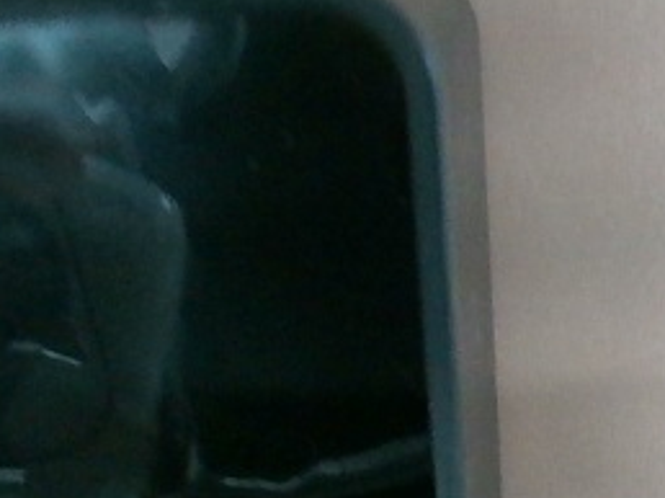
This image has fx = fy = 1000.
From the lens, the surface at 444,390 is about 16.7cm away.
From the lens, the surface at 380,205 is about 20.2cm away.
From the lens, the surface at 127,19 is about 20.2cm away.
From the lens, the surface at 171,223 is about 21.5cm away.
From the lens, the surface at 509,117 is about 20.6cm away.
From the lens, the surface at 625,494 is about 22.9cm away.
